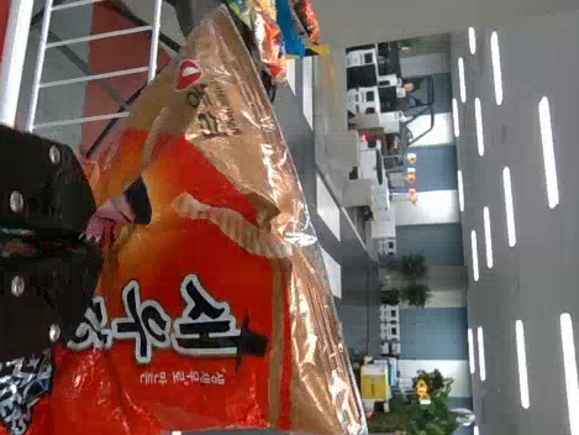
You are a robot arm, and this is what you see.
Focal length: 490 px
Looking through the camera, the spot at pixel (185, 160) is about 166 mm away.
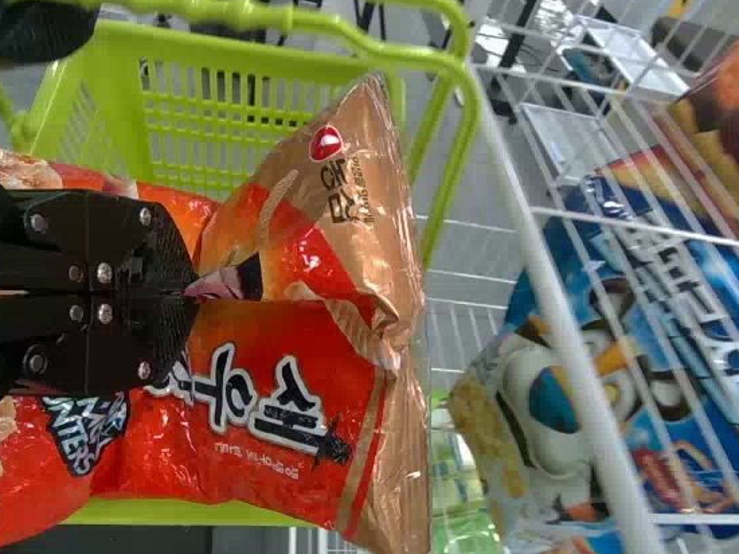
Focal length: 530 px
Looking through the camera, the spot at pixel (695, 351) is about 329 mm away.
